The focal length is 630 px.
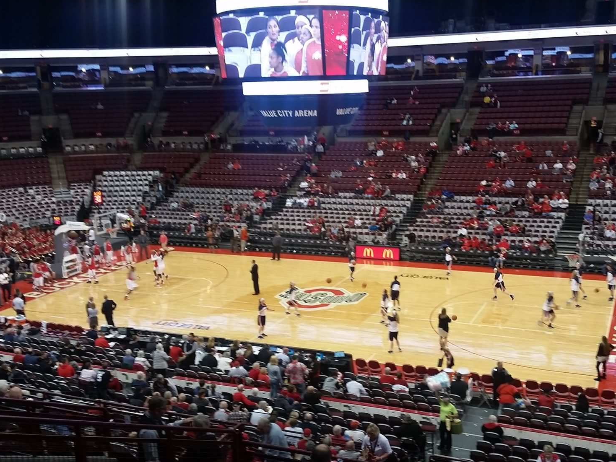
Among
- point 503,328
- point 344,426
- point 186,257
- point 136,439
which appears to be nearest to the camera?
point 136,439

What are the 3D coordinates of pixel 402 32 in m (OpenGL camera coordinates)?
(6.87, 14.36, -45.71)

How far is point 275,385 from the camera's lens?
1409 centimetres

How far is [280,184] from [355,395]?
25.9 meters

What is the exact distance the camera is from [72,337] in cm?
1914

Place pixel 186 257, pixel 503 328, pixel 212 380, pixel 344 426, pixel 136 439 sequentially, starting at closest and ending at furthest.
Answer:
pixel 136 439
pixel 344 426
pixel 212 380
pixel 503 328
pixel 186 257

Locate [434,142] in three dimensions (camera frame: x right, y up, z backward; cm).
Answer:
(784, 548, -3902)

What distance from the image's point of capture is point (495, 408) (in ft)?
46.1

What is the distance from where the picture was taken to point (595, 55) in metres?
39.6

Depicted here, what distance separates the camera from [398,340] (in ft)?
64.2

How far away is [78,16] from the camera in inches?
1828

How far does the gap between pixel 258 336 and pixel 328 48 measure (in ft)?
30.7

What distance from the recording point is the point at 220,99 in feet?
162

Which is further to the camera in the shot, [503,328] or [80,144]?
[80,144]

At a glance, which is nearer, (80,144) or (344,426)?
(344,426)

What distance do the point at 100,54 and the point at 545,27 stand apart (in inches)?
1150

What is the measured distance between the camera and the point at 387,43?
22841mm

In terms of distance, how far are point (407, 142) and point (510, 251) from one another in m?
12.8

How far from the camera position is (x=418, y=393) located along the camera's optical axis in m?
14.1

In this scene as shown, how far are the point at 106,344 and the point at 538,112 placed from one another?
29682 millimetres

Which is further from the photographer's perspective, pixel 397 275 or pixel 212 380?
pixel 397 275

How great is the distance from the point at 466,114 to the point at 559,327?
23.1 metres

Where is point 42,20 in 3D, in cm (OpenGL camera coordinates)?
(-1863, 1481, -4612)
